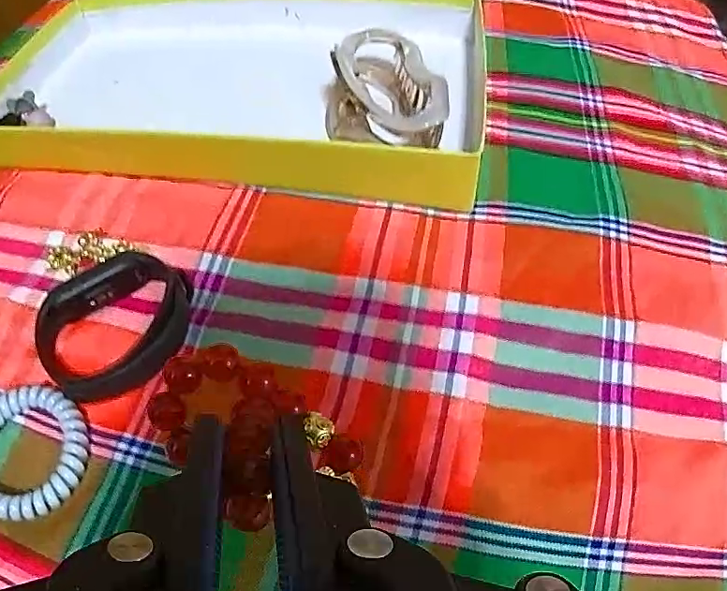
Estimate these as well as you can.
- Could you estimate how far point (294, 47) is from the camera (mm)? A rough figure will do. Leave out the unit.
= 327
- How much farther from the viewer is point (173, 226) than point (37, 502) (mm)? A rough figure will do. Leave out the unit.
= 80
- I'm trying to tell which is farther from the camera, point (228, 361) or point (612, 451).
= point (612, 451)
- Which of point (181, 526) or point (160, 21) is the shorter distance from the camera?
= point (181, 526)
